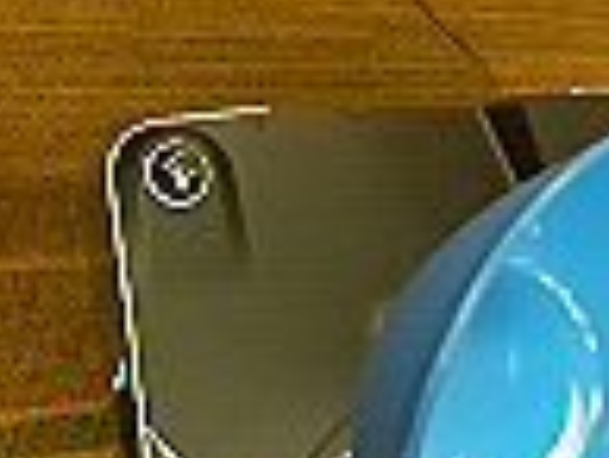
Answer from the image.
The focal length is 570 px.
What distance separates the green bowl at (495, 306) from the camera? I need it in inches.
No green bowl visible.

